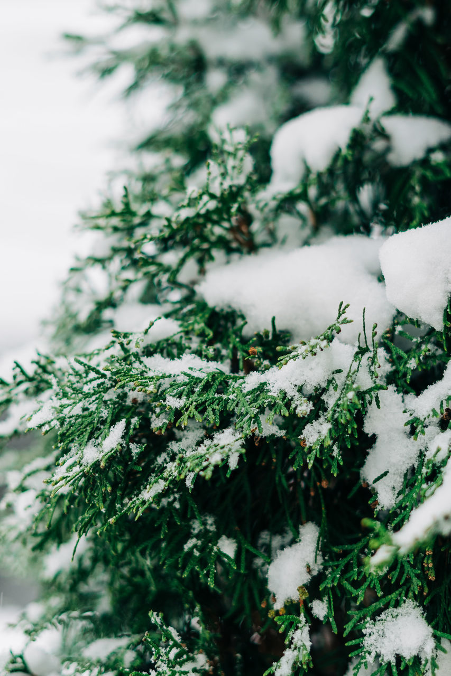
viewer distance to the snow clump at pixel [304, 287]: 27 centimeters
